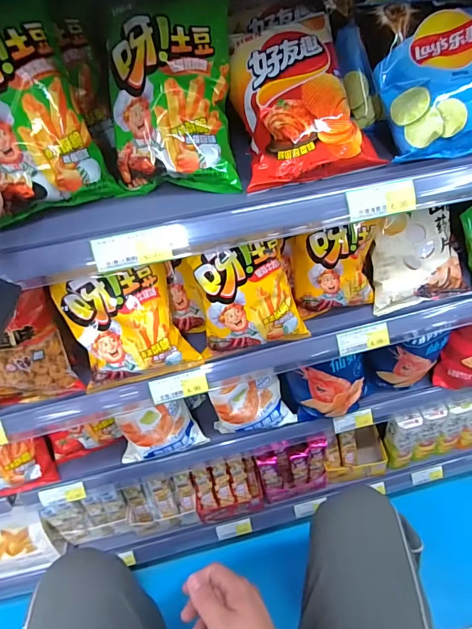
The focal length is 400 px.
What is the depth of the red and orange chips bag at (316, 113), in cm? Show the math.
Edge pixels: (284, 24), (319, 179)
True span ≈ 19.2 cm
Apparent span = √((319 − 284)² + (179 − 24)²) = 159 px
Depth = focal length × true span ÷ apparent span = 400 × 19.2 ÷ 159 = 48.3 cm
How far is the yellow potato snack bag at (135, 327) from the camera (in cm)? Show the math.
Edge pixels: (51, 299), (165, 269)
True span ≈ 16.5 cm
Apparent span = √((165 − 51)² + (299 − 269)²) = 118 px
Depth = focal length × true span ÷ apparent span = 400 × 16.5 ÷ 118 = 55.9 cm
